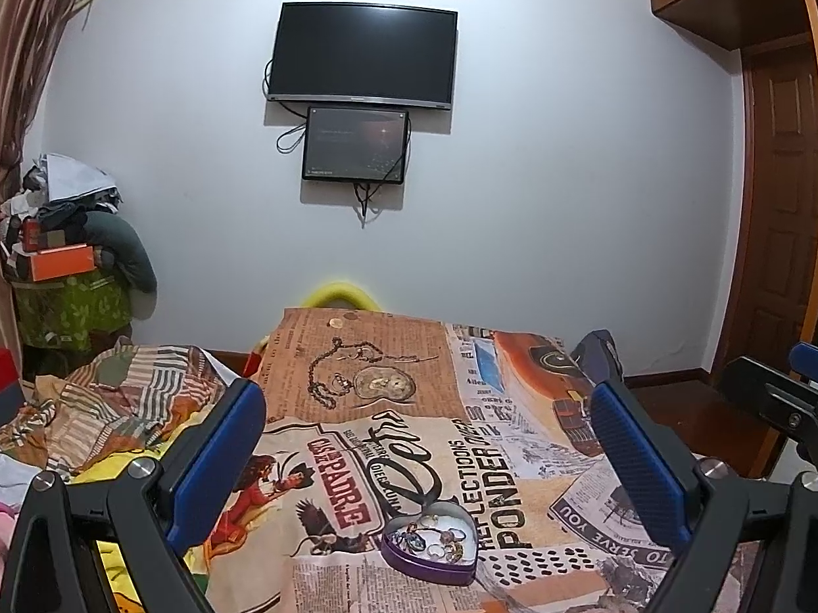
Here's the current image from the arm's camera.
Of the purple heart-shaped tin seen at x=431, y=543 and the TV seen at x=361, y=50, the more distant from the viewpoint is the TV.
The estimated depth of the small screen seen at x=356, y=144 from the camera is 148.1 cm.
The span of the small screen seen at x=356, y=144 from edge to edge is 39.2 cm.
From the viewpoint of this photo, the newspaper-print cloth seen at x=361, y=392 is 77.4 cm away.
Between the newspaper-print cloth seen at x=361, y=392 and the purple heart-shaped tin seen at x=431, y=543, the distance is 45.1 cm.
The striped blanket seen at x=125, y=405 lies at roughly 76.6 cm from the camera.
